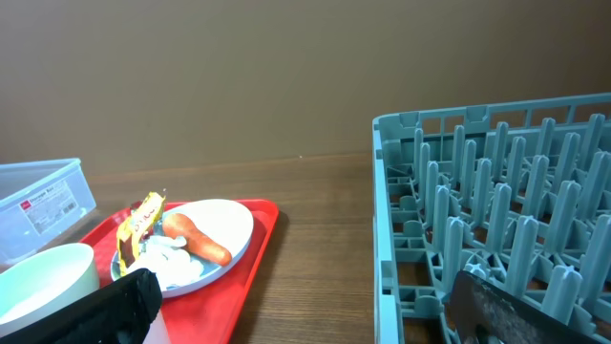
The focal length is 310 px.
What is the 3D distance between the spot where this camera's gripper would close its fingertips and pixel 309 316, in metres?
0.23

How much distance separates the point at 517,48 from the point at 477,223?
13.12 inches

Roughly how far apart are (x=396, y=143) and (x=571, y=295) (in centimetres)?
32.1

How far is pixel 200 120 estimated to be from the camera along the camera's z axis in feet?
2.14

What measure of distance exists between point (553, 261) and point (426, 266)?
0.370 feet

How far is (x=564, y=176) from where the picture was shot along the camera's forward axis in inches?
14.28

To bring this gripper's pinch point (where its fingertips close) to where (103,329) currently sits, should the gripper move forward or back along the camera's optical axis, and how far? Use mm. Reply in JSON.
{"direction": "back", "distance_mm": 24}

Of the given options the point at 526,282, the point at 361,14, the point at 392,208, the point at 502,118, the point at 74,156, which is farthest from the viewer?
the point at 74,156

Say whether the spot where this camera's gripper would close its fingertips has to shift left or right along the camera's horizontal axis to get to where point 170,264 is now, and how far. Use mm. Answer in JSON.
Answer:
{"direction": "left", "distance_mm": 139}

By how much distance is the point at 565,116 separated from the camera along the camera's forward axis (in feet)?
1.47

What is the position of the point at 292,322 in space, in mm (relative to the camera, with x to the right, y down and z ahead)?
(-10, 145, 297)

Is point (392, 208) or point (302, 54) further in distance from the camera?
point (302, 54)

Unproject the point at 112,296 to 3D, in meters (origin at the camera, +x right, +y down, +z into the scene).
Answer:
(-0.045, 0.030, 0.073)

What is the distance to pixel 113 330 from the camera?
75mm

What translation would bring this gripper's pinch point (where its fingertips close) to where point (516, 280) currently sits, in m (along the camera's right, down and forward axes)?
(0.178, 0.056, 0.162)

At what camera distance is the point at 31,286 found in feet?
1.24

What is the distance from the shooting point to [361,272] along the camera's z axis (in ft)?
1.11

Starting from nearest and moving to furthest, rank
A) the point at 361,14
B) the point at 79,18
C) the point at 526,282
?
the point at 526,282, the point at 361,14, the point at 79,18

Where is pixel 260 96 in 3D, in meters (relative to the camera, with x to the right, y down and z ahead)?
(-0.083, -0.147, 0.607)

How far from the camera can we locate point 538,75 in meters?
0.51

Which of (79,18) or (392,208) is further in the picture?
(79,18)

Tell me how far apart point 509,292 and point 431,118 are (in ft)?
0.93

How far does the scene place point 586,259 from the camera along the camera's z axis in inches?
9.52

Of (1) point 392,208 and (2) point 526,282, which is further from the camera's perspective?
(1) point 392,208

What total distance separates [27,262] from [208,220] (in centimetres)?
22.0

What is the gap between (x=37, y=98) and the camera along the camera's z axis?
69.1 centimetres

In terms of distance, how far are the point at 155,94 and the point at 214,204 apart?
0.31 metres
